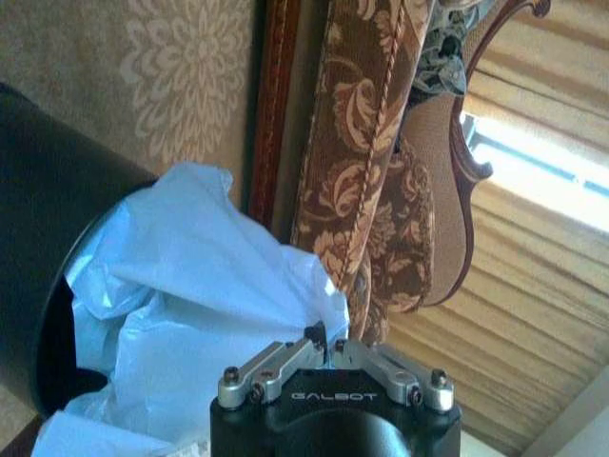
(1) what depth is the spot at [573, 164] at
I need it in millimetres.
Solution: ~2006 mm
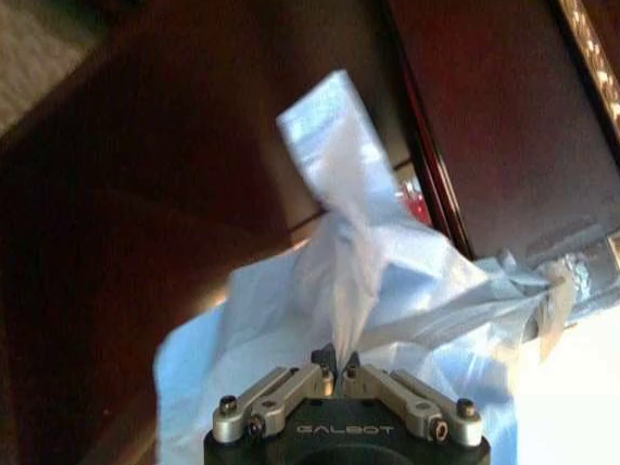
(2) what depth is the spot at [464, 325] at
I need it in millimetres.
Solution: ~245 mm
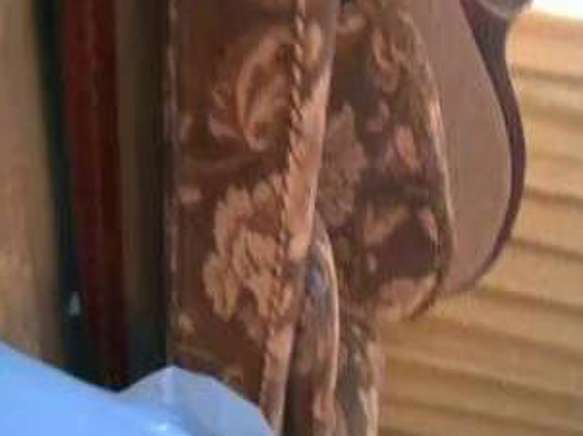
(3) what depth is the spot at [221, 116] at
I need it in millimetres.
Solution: ~847 mm
